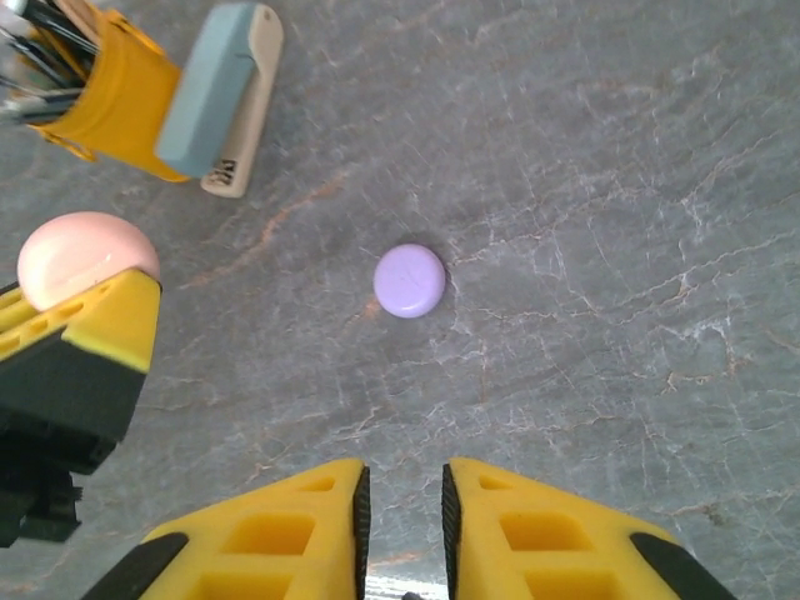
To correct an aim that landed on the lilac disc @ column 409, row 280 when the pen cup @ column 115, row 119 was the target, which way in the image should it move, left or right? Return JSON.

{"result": "left"}

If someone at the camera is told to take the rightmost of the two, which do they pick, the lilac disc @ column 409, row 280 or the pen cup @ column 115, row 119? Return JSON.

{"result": "the lilac disc"}

